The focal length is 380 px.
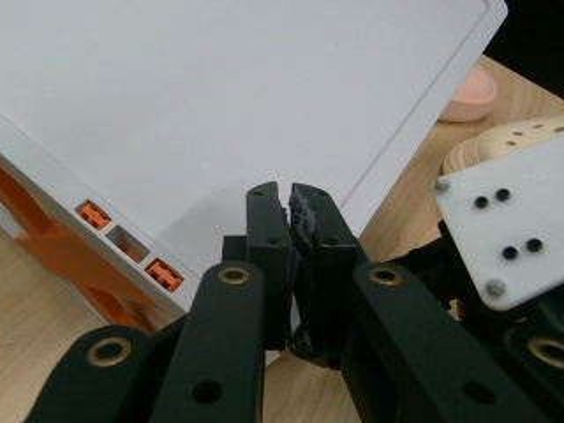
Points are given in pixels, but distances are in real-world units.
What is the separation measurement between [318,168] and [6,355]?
0.750 ft

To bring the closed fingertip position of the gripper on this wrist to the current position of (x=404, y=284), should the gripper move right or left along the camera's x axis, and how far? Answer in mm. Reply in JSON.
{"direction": "right", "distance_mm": 23}

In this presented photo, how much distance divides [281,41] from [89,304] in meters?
0.20

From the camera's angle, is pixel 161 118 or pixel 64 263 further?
pixel 64 263

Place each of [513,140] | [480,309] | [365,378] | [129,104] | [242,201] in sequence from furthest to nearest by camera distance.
[513,140], [480,309], [129,104], [242,201], [365,378]

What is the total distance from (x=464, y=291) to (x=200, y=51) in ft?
0.52

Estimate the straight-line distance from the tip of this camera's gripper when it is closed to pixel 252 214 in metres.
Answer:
0.03

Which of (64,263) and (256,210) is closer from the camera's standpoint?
(256,210)

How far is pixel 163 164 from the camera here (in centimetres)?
11.5

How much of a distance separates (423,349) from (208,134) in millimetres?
93

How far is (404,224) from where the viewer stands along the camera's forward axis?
0.34 meters

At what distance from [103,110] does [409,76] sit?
0.12 meters

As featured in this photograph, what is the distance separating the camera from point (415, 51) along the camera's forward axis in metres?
0.18

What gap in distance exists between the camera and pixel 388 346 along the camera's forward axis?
0.06 m

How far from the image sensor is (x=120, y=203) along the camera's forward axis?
105mm

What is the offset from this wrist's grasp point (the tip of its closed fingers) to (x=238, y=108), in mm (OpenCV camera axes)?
(-15, -39, 23)

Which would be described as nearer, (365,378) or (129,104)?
(365,378)

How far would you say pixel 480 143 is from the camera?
345 millimetres

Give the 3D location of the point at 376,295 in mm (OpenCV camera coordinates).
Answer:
(17, 15, 70)

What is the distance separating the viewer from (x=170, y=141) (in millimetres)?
120

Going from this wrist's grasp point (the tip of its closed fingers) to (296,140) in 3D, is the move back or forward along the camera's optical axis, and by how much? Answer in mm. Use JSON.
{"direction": "forward", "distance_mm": 22}

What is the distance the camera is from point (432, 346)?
2.32 inches

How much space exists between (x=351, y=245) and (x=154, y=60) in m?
0.10

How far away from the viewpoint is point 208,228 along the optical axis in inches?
4.05

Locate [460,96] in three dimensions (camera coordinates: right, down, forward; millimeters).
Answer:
(184, -120, 413)

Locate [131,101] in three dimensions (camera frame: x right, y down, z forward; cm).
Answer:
(-5.1, -3.7, 12.4)

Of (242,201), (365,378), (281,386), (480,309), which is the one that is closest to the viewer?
(365,378)
